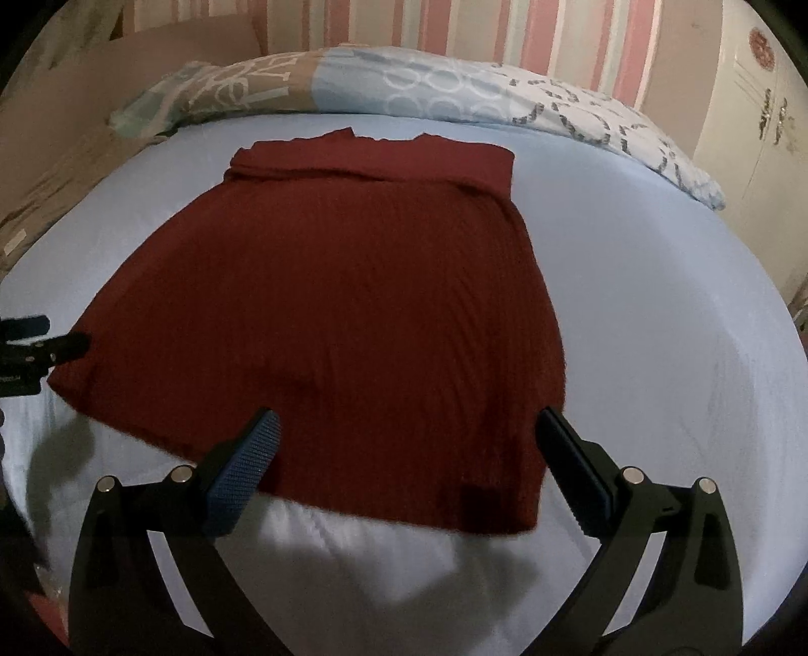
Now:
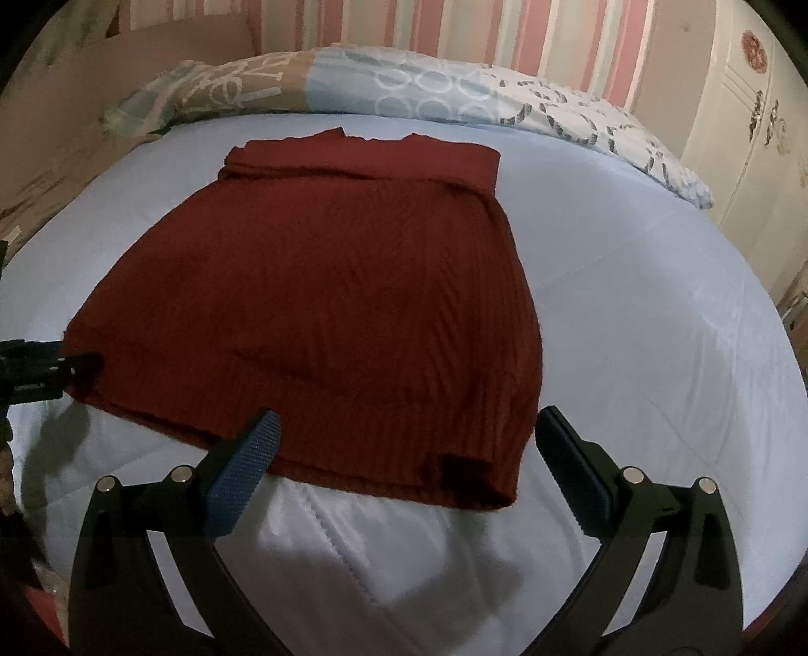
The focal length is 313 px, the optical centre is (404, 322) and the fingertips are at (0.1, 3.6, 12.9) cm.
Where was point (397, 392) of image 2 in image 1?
[412, 406]
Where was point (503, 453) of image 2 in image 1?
[525, 479]
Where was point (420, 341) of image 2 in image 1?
[436, 351]
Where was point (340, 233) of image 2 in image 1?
[351, 237]
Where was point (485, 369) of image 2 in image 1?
[505, 383]
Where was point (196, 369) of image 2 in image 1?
[199, 382]
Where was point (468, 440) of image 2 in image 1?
[489, 465]
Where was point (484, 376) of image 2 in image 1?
[504, 391]
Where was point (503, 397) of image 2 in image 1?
[525, 415]
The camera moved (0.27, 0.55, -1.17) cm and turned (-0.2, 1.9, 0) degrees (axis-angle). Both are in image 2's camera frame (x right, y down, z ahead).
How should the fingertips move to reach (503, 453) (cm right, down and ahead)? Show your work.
Match in image 1: (525, 479)
Lens distortion: too large to triangulate
Estimated depth ~ 13.7 cm
Right of the camera ~ 4.8 cm
Down from the camera ~ 6.4 cm
From the fingertips = (right, down, depth) - fingertips = (4.8, 6.4, 13.7) - (0.1, 3.6, 12.9) = (4.7, 2.8, 0.8) cm
Between the fingers? no
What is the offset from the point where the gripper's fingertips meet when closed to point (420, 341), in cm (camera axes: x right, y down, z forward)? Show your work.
Match in image 1: (436, 351)
Lens distortion: small
Without the rotation = (436, 351) rotated by (0.2, -1.9, 0) degrees = (426, 350)
Parallax in y = 350 - 341 = 9 px, too small to triangulate
Estimated depth ~ 19.7 cm
Right of the camera = (x - centre x) * depth / focal length = (420 - 404) * 19.7 / 313 = 1.0 cm
Down from the camera = (y - centre y) * depth / focal length = (341 - 322) * 19.7 / 313 = 1.2 cm
From the fingertips = (right, down, depth) - fingertips = (1.0, 1.2, 19.7) - (0.1, 3.6, 12.9) = (0.9, -2.4, 6.8) cm
Between the fingers? no
